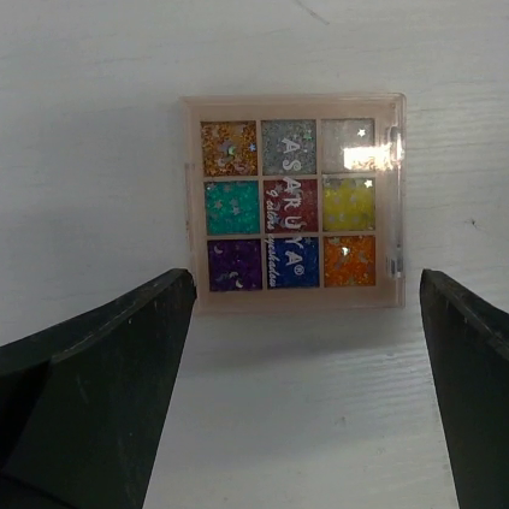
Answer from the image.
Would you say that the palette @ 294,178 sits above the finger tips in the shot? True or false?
true
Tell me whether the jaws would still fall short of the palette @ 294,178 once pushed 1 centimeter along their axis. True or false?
true
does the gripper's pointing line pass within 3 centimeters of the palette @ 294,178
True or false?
true
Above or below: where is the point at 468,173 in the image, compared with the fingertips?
above
